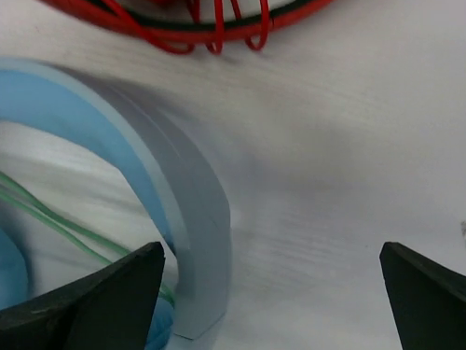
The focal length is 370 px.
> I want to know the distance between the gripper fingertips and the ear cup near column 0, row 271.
approx 16.8 cm
